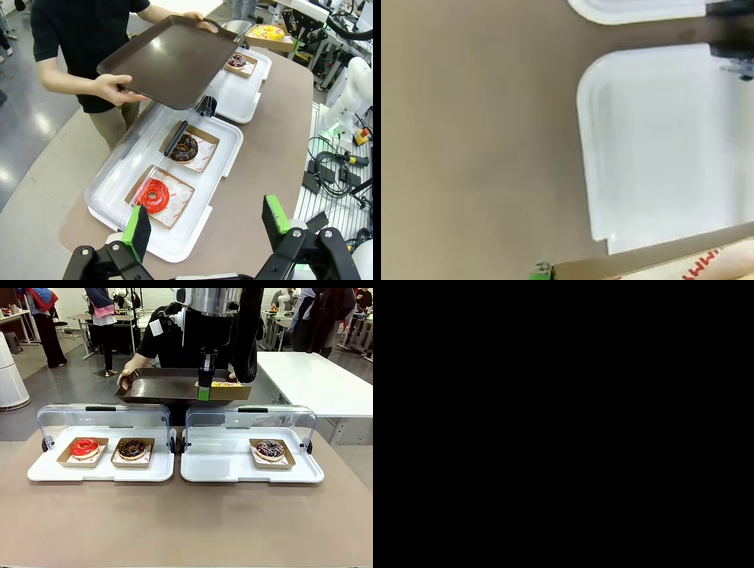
The range from the camera to the point at [493, 118] is 455 millimetres.
The range from the camera to the point at [708, 24] is 442 millimetres.
The range from the camera to the point at [431, 195] is 469 millimetres.
The range from the camera to the point at [443, 141] is 457 millimetres.
